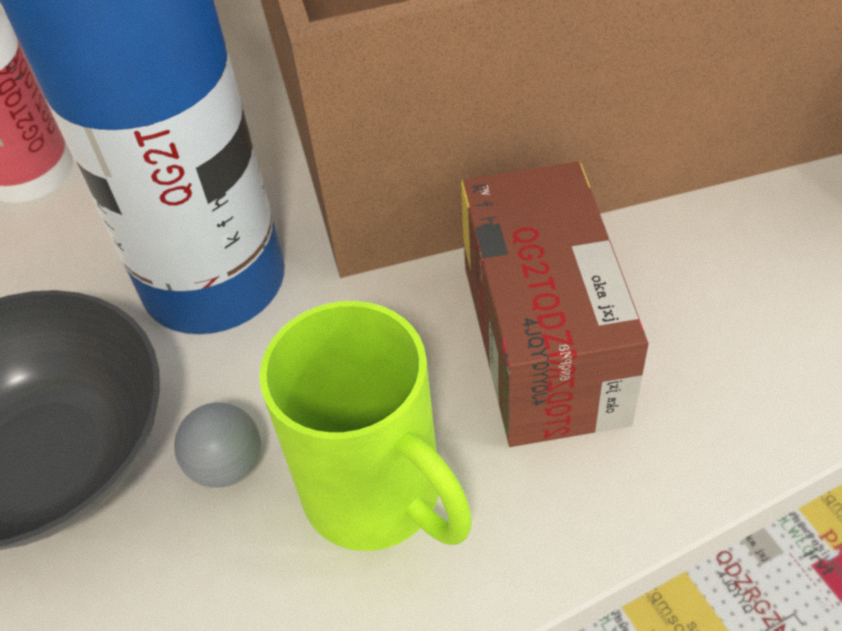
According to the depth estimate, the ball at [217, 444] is 47.3 cm from the camera.
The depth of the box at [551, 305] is 46.7 cm.
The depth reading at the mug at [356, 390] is 48.7 cm.
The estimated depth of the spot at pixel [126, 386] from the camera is 52.6 cm.
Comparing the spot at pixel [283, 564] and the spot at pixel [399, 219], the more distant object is the spot at pixel [399, 219].
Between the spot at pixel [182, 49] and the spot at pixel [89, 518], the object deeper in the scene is the spot at pixel [89, 518].
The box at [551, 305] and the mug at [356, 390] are 10.5 cm apart.
